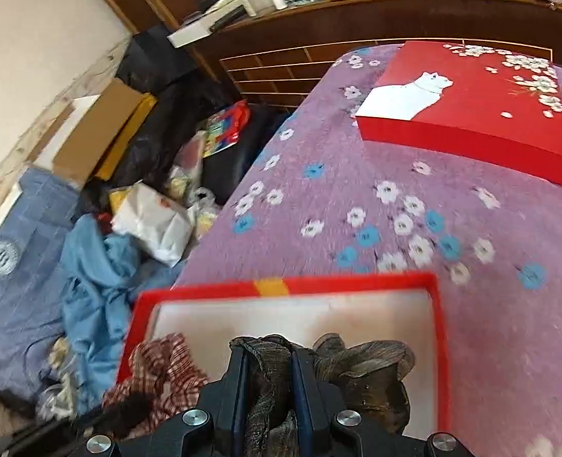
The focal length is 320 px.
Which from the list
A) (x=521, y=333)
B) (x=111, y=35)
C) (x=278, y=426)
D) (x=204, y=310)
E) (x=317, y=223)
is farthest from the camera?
(x=111, y=35)

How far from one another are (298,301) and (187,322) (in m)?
0.109

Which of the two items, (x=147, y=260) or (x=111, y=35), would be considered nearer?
(x=147, y=260)

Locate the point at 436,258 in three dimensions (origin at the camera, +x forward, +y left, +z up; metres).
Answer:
(0.225, -0.122, -0.020)

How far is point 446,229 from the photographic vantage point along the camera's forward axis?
23.7 cm

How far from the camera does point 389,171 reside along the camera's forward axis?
0.300 m

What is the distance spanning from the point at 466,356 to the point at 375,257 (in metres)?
0.108

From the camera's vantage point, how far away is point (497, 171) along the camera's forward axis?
0.805 feet

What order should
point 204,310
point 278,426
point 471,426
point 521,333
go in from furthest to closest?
point 204,310 > point 521,333 > point 471,426 > point 278,426

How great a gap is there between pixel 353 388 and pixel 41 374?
1.073 meters

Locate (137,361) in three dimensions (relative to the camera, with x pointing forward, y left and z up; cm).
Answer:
(18.3, 9.8, -8.7)

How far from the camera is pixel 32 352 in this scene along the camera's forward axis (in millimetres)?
826

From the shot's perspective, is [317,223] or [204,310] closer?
[204,310]

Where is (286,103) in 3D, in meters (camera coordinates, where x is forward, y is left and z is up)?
(0.971, -0.021, 0.411)

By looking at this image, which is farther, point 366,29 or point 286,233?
point 366,29

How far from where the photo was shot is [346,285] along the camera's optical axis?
21.8 cm

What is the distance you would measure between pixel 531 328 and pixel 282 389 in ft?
0.608

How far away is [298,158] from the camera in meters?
0.363

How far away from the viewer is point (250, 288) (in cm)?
24.4

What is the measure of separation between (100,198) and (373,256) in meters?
0.908

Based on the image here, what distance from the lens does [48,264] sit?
90.7cm

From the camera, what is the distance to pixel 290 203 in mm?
324

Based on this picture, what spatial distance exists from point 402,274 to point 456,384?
0.084 m
